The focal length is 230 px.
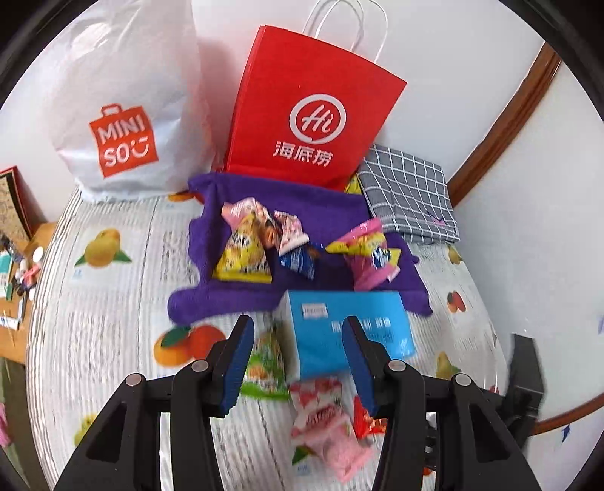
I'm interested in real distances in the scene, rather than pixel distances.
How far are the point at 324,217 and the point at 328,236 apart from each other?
43mm

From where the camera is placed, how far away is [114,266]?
22.1 centimetres

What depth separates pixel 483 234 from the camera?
55.3 centimetres

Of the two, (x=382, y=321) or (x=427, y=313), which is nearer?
(x=382, y=321)

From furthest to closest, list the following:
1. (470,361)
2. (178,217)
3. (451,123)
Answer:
(451,123) → (470,361) → (178,217)

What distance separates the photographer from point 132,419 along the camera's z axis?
44 millimetres

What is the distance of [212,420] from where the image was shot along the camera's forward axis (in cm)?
17.7

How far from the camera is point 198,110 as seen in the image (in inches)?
9.11

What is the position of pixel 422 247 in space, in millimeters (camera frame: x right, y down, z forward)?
(281, -33, 470)

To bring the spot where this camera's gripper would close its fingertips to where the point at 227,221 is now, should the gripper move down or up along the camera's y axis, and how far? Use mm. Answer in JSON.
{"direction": "up", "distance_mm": 89}

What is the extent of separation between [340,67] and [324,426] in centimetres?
42.2

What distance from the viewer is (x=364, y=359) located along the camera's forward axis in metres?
0.081

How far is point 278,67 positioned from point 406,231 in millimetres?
343

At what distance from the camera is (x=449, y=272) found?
18.13 inches

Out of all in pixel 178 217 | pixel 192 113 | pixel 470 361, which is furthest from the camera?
pixel 470 361

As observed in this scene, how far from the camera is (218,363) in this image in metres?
0.078

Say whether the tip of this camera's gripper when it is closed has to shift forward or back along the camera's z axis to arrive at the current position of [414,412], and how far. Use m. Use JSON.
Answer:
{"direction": "back", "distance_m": 0.079}

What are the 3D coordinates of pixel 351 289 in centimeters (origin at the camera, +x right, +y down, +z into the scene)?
(7.6, 3.8, 32.2)

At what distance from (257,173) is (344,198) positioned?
0.164m

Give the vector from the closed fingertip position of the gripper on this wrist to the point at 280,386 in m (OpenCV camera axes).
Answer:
(-0.016, 0.084, 0.069)

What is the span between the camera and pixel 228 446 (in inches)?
6.50

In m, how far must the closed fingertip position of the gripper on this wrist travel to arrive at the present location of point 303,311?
0.089

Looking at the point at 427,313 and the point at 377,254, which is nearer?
the point at 377,254

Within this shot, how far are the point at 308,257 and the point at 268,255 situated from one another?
0.054 metres

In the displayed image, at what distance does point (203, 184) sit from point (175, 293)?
0.565 feet

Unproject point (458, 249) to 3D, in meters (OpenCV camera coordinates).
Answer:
(0.545, -0.042, 0.649)

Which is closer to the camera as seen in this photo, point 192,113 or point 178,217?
point 192,113
